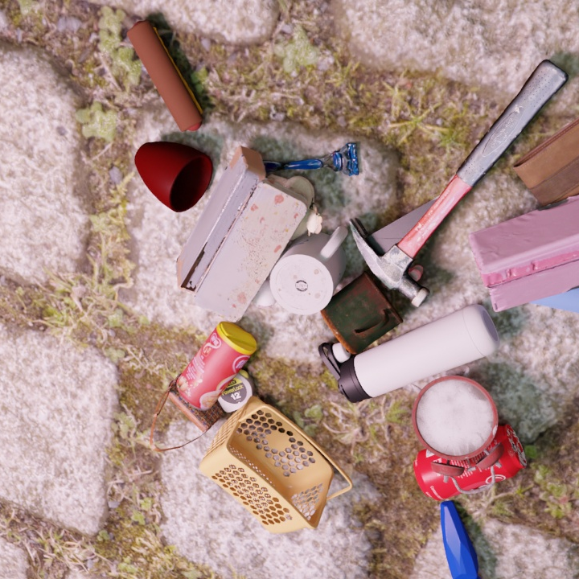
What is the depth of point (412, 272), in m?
0.98
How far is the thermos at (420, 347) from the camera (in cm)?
100.8
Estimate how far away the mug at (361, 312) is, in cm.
97.0
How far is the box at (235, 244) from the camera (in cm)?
99.8
